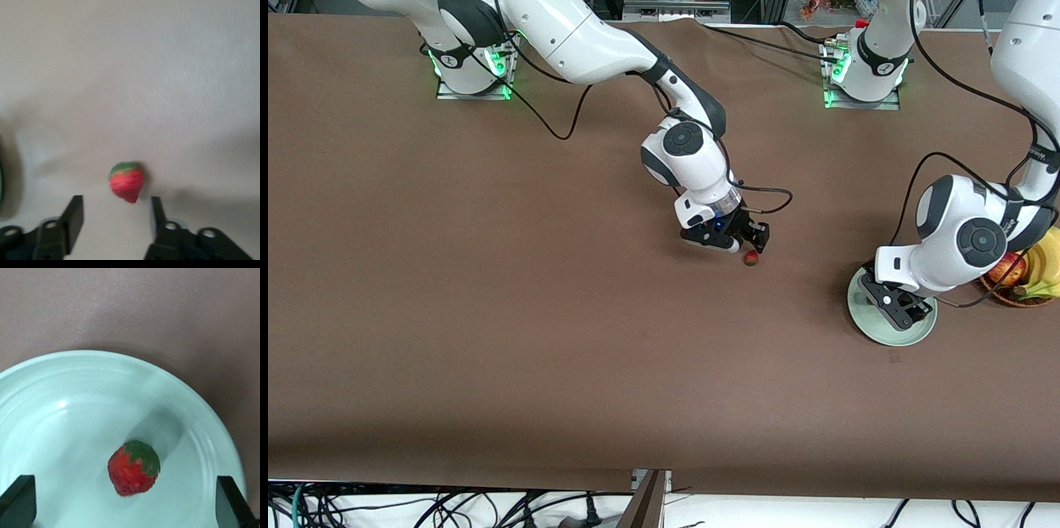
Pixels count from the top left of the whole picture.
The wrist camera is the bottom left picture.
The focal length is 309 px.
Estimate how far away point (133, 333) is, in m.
0.205
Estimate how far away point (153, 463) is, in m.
0.191
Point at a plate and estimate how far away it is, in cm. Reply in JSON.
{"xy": [49, 426], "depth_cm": 20.7}
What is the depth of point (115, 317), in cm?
20.4
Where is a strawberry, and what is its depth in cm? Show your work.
Position in the image: (133, 467)
Opposite edges: (123, 444), (145, 491)
Apparent size = sqrt((145 - 123)**2 + (491 - 444)**2) = 52 px
True size ~ 3.1 cm
Distance from the camera = focal length * true size / apparent size = 309 * 3.1 / 52 = 18.4 cm
